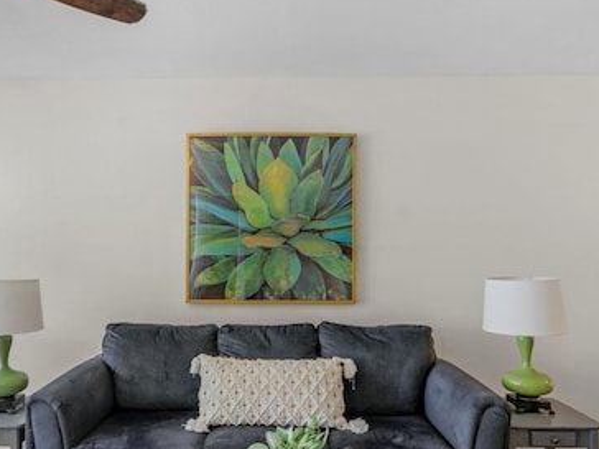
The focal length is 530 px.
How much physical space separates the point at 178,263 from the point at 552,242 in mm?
2275

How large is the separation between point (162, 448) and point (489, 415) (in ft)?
4.65

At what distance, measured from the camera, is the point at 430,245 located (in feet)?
10.8

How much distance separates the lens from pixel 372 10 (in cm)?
244

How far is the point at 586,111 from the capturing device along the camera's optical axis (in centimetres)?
339

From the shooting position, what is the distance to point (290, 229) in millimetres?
3224

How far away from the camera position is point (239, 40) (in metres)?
2.73

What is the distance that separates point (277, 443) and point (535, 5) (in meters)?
2.13

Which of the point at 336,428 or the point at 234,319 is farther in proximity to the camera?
the point at 234,319

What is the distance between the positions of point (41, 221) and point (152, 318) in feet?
3.00

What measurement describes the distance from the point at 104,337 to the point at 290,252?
119 centimetres

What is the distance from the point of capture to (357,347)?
288 cm

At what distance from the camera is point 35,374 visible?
3137 mm

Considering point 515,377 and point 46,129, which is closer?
point 515,377

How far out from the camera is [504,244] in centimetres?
333

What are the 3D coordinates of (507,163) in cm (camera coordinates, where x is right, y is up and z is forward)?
(125, 36, 336)

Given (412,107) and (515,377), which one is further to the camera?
(412,107)

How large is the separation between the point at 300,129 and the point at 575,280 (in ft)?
6.23

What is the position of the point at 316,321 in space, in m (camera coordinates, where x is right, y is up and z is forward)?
(0.10, -0.60, 3.27)

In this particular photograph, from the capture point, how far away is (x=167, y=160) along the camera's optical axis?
3.25m

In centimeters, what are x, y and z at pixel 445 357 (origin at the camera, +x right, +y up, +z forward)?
(88, -82, 329)
